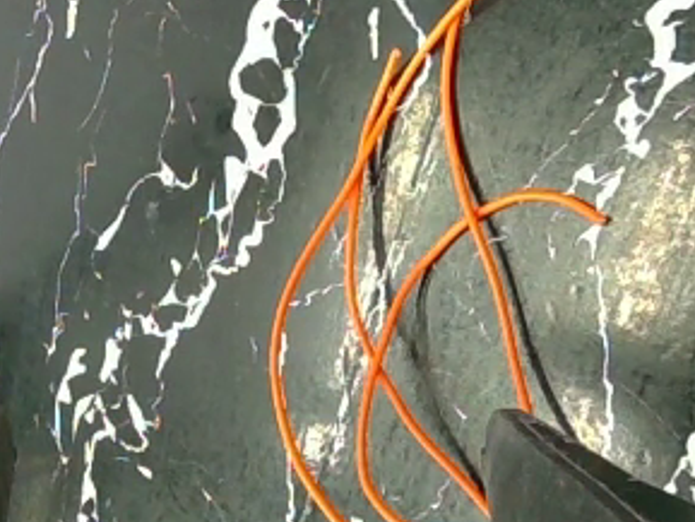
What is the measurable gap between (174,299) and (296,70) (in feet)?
0.242

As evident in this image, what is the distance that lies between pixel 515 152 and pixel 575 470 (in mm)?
91

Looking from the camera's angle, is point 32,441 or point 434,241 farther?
point 32,441

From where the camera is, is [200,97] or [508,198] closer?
[508,198]

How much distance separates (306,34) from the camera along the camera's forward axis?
228mm

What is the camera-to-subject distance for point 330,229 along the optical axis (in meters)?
0.224

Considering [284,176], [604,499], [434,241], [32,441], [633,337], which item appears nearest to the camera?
[604,499]

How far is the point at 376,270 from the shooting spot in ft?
0.705

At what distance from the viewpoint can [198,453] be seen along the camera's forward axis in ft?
0.834

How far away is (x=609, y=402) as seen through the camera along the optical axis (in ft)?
0.591

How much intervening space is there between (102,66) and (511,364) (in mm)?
160

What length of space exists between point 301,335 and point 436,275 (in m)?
0.042

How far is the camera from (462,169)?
200 mm

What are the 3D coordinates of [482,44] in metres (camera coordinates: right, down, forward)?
(0.027, -0.044, 0.197)

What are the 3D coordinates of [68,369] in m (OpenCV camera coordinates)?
(-0.090, 0.035, 0.295)

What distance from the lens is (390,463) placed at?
213mm

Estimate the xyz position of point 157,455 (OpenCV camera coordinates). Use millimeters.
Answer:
(-55, 56, 266)

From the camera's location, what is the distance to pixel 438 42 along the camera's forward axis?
204 millimetres

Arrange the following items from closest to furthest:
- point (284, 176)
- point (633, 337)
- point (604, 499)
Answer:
point (604, 499)
point (633, 337)
point (284, 176)

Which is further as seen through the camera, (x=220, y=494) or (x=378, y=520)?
(x=220, y=494)

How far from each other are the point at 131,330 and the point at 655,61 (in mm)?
163

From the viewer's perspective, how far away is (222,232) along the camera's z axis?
0.812 ft

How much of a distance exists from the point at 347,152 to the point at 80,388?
0.127 metres
